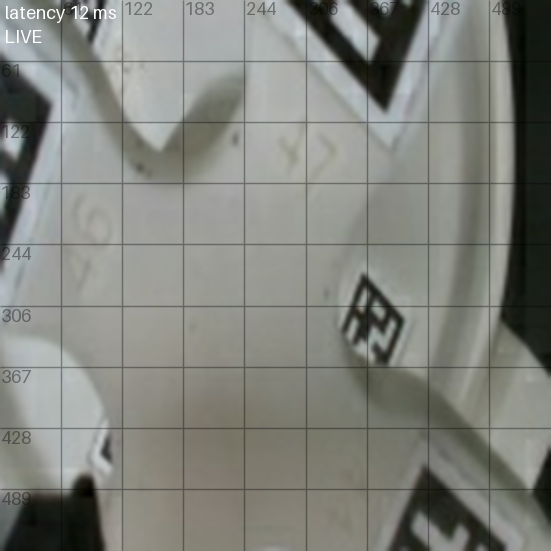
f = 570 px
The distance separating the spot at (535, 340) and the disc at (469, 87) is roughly 0.064 m.
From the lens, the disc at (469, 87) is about 0.208 m away.
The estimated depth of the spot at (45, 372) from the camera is 0.209 m.
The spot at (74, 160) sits 0.093 m from the camera.
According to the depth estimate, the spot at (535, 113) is 0.213 m from the camera.
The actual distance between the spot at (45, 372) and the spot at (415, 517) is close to 0.150 m.
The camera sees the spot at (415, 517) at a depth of 0.106 m.
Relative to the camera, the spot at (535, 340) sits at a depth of 0.224 m.
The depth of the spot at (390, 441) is 0.103 m.
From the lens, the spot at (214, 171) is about 0.093 m away.
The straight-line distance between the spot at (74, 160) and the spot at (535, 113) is 0.180 m.
